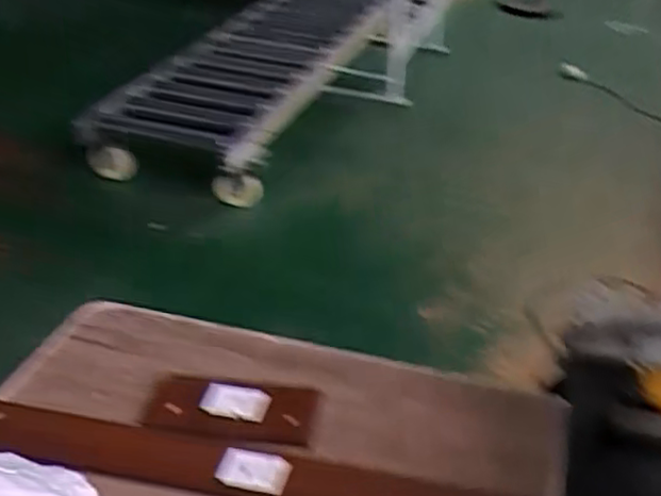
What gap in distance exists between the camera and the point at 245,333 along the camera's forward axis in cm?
94.7

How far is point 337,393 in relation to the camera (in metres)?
0.879

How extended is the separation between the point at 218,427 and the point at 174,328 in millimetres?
199

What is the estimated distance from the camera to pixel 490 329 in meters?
2.331

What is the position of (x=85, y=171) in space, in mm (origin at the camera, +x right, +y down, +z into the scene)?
(-912, -284, 2838)

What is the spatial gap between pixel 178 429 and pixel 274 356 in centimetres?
16.2

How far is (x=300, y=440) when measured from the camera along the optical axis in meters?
0.794

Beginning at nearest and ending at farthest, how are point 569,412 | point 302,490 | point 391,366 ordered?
1. point 302,490
2. point 569,412
3. point 391,366

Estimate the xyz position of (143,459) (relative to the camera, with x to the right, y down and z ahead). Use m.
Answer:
(-0.197, 0.226, 0.775)

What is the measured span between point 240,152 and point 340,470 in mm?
2224

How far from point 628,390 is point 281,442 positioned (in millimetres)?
422

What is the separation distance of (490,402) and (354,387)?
17.0 cm

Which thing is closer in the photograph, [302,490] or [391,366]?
[302,490]

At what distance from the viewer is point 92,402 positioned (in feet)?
2.864

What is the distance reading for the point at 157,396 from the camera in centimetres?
85.7

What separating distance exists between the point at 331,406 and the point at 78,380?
31.3 cm

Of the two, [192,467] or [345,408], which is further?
[345,408]

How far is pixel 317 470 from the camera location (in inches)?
30.02

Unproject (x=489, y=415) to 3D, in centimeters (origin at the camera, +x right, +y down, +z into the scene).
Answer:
(19.2, 20.3, 82.9)

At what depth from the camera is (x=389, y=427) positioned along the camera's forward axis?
841mm

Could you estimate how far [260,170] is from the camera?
289.0cm

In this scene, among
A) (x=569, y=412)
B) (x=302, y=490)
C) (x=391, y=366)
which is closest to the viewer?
(x=302, y=490)

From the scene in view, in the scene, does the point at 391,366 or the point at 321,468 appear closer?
the point at 321,468
